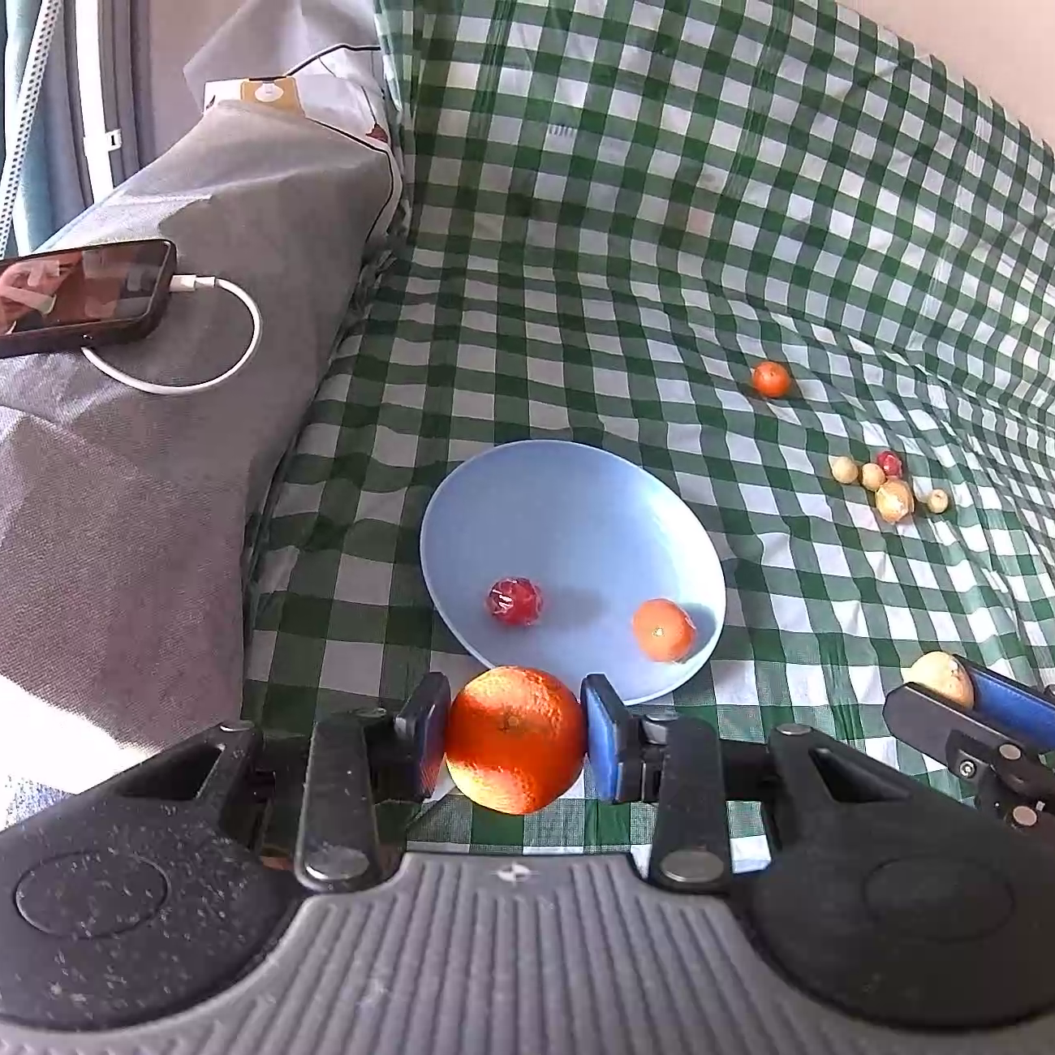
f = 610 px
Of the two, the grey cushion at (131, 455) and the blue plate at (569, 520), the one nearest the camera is the grey cushion.
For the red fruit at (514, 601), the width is 0.033 metres.
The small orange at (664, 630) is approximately 0.036 metres in width.
